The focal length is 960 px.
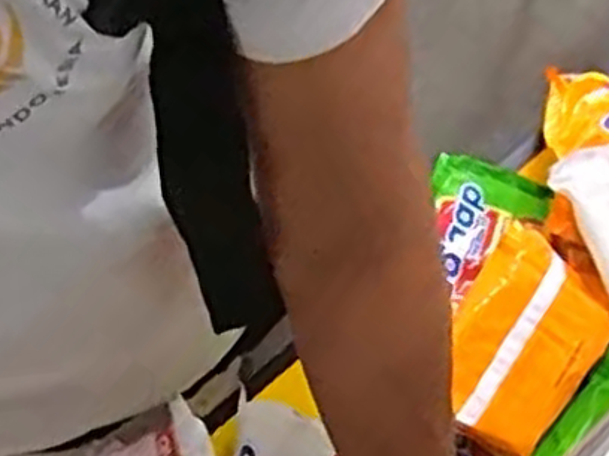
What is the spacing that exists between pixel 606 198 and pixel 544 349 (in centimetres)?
10.6

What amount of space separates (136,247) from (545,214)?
348 mm

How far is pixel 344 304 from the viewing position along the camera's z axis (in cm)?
41.2

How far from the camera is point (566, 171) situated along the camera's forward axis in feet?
2.025

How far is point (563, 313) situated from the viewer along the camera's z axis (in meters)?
0.610

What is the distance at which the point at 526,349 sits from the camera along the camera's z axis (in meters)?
0.604

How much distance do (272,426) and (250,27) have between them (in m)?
0.356

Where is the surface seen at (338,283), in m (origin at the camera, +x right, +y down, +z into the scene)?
(0.015, 0.024, 0.411)

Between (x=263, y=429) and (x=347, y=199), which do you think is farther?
(x=263, y=429)

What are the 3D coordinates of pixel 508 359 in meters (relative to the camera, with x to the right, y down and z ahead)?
(0.130, 0.084, 0.602)

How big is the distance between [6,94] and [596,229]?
440 mm

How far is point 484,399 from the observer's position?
23.53 inches

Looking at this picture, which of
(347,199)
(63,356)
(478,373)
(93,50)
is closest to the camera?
(93,50)

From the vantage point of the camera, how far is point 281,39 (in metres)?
0.306

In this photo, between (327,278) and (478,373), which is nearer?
(327,278)

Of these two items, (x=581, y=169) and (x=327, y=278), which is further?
(x=581, y=169)

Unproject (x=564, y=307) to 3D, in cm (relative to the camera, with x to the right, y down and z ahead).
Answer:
(16.9, 5.1, 61.1)

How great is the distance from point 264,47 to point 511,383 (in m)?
0.355

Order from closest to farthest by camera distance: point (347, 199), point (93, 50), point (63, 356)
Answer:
point (93, 50), point (347, 199), point (63, 356)

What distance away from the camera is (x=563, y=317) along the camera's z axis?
0.611 meters

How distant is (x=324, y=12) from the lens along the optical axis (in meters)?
0.287

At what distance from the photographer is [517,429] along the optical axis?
599mm

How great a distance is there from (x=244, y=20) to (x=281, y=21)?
15 mm
